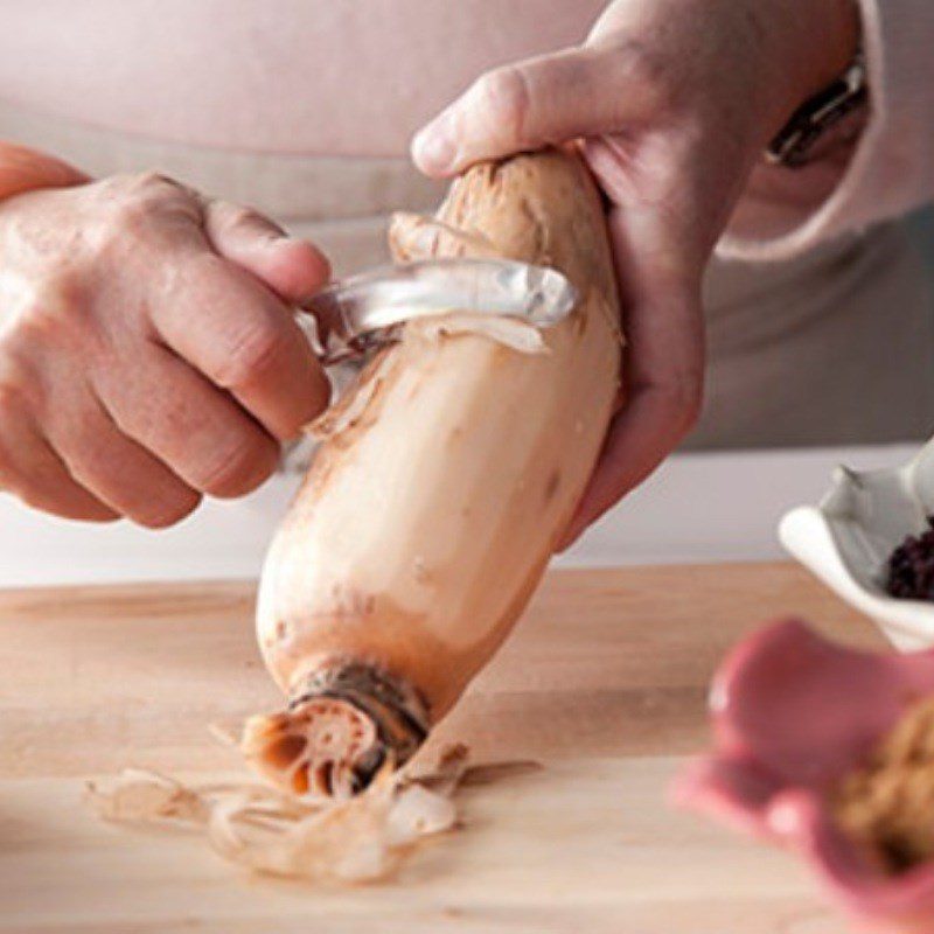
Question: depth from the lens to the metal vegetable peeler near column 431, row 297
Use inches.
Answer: 39.1 in or so.

